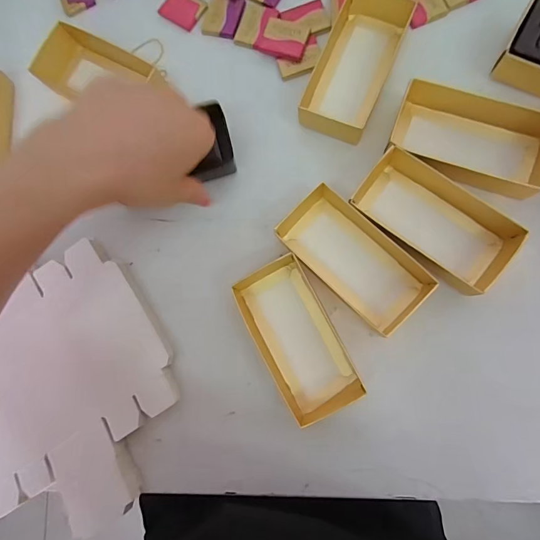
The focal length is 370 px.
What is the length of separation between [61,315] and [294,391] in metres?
0.20

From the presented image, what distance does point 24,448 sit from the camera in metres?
0.30

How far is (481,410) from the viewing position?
0.919 ft

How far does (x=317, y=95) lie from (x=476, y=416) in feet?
0.95

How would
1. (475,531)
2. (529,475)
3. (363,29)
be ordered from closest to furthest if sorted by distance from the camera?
(529,475)
(363,29)
(475,531)

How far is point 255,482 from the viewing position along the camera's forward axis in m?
0.29

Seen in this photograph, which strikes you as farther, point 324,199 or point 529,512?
point 529,512

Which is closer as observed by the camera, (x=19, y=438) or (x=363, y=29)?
(x=19, y=438)

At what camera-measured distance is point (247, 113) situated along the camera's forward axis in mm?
331

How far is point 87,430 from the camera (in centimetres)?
29.2

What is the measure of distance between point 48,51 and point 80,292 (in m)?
0.22

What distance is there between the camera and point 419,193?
30.8 centimetres

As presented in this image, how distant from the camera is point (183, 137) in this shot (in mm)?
227

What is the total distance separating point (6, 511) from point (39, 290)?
175mm

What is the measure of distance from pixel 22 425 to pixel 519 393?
0.39m

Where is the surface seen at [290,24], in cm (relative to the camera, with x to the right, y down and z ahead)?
(1.9, -21.7, 32.8)

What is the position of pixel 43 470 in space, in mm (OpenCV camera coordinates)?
(-177, 156, 290)

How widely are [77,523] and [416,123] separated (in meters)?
0.41

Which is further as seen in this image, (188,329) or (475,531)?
(475,531)

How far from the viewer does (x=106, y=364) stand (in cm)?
30.0

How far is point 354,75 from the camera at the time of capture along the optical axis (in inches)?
12.72

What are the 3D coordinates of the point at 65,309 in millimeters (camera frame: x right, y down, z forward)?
(-171, 33, 309)

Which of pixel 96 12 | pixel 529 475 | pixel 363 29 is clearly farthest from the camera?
pixel 96 12
